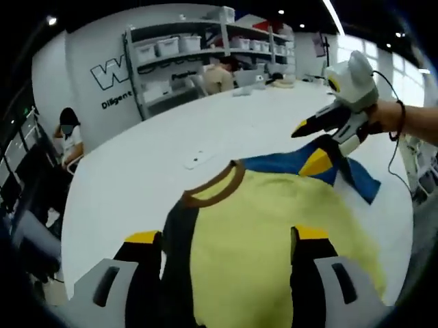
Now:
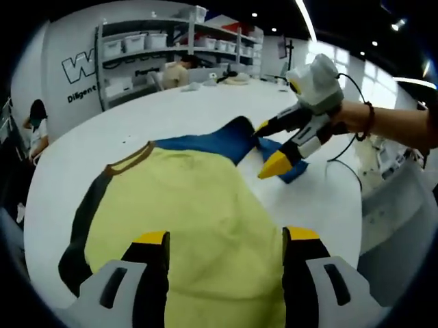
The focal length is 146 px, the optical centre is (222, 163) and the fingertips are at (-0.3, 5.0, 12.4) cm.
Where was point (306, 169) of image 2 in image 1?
[380, 187]
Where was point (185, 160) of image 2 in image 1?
[288, 187]
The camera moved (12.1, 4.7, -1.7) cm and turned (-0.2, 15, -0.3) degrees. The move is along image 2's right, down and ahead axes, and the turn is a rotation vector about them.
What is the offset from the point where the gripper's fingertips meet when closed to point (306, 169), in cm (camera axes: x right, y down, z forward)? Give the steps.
Match in image 1: (380, 187)
Lens distortion: too large to triangulate
Estimated depth: about 27.8 cm
Right of the camera: about 18.2 cm
Down from the camera: about 1.3 cm
Offset = (right, down, depth) - fingertips = (18.2, 1.3, 27.8) - (-0.3, 5.0, 12.4) = (18.5, -3.7, 15.4) cm
Between the fingers? no
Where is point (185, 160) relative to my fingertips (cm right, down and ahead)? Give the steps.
Match in image 1: (288, 187)
Lens distortion: too large to triangulate
Estimated depth: about 27.9 cm
Right of the camera = (x - centre x) * depth / focal length = (185 - 222) * 27.9 / 146 = -7.1 cm
Down from the camera = (y - centre y) * depth / focal length = (160 - 163) * 27.9 / 146 = -0.6 cm
Offset = (right, down, depth) - fingertips = (-7.1, -0.6, 27.9) - (-0.3, 5.0, 12.4) = (-6.8, -5.6, 15.5) cm
Between the fingers? no
